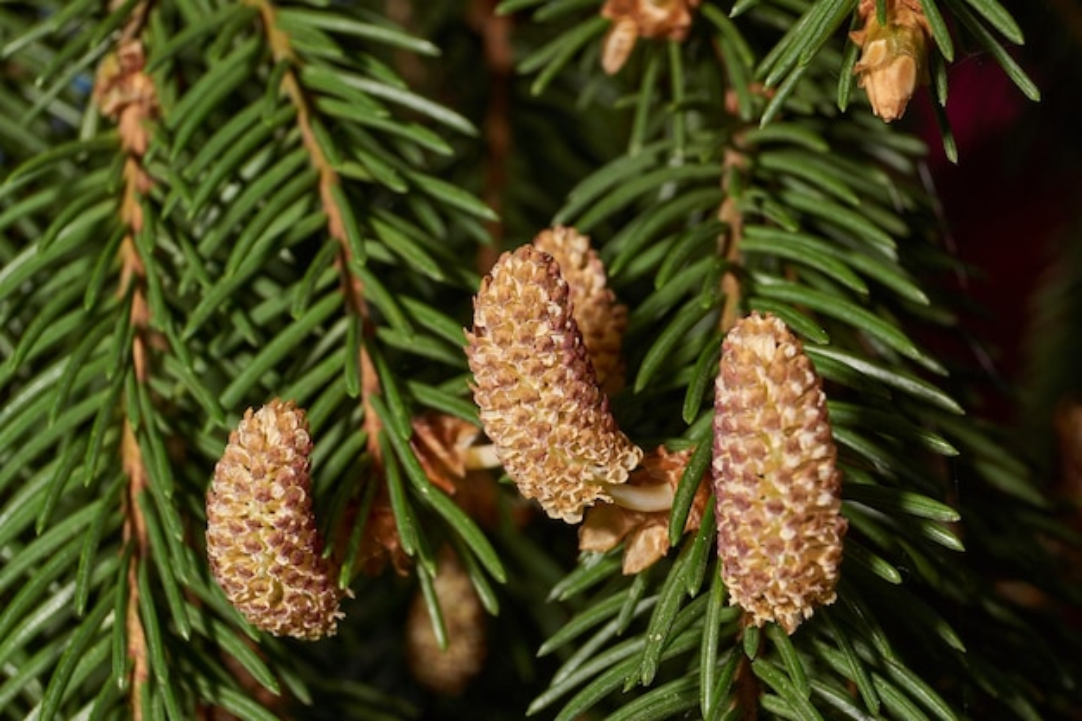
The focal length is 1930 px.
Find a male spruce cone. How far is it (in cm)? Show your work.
Pixel: (775, 476)
Edges: (761, 317), (789, 631)
Size in the image = √((789 - 761)² + (631 - 317)²) = 315 px
Actual size ≈ 2.4 cm
Distance = focal length × actual size / size in the image = 1930 × 2.4 / 315 = 14.7 cm
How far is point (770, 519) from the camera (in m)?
0.15
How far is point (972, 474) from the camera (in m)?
0.20
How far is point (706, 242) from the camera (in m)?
0.19
